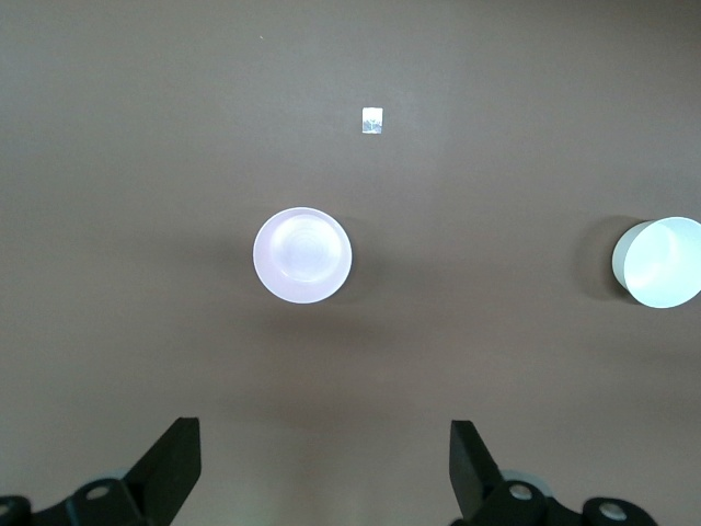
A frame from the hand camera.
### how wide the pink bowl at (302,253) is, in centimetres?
approximately 12.5 centimetres

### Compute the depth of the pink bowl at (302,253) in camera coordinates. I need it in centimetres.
approximately 55.1 centimetres

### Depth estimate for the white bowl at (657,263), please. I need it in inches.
approximately 22.8 inches

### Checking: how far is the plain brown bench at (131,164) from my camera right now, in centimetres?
approximately 52.3 centimetres

